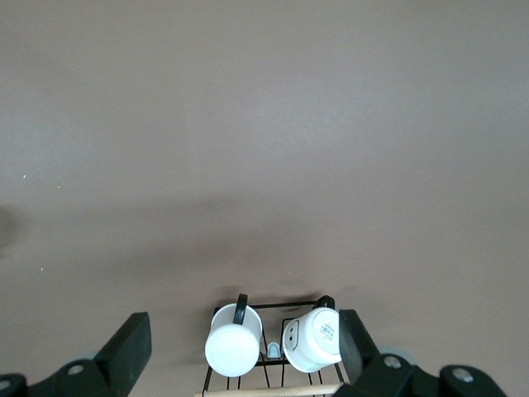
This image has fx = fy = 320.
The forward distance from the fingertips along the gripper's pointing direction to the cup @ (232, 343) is 0.33m.
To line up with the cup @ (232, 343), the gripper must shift left.
